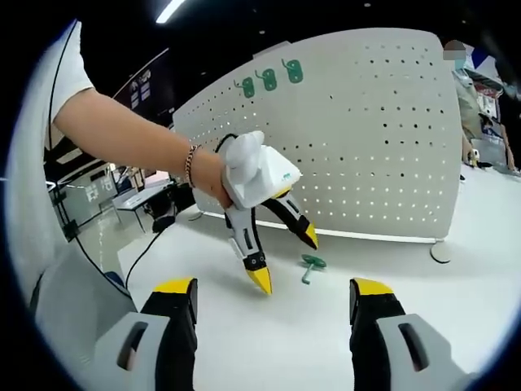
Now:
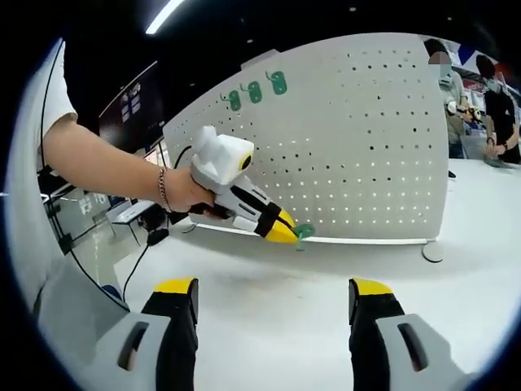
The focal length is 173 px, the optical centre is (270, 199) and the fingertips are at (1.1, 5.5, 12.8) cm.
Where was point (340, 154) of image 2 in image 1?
[355, 147]
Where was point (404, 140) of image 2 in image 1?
[419, 137]
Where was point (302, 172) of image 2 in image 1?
[316, 162]
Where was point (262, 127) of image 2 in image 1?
[275, 115]
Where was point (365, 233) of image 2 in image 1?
[374, 228]
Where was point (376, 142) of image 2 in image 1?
[391, 136]
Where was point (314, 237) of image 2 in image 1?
[322, 229]
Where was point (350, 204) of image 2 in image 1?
[362, 197]
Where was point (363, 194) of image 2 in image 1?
[375, 188]
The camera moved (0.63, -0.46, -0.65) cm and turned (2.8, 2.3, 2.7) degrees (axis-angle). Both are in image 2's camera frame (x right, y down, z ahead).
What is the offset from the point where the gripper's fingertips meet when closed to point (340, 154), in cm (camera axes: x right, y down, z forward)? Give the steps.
Same point in image 1: (355, 147)
Lens distortion: too large to triangulate
Depth by eye ≈ 25.5 cm
Right of the camera ≈ 11.3 cm
Down from the camera ≈ -7.3 cm
From the fingertips = (right, down, depth) - fingertips = (11.3, -7.3, 25.5) - (1.1, 5.5, 12.8) = (10.2, -12.8, 12.7) cm
Between the fingers? no
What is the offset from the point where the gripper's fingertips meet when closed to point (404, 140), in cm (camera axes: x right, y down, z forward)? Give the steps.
Same point in image 1: (419, 137)
Lens distortion: too large to triangulate
Depth by eye ≈ 19.0 cm
Right of the camera ≈ 20.4 cm
Down from the camera ≈ -8.9 cm
From the fingertips = (right, down, depth) - fingertips = (20.4, -8.9, 19.0) - (1.1, 5.5, 12.8) = (19.3, -14.4, 6.2) cm
Between the fingers? no
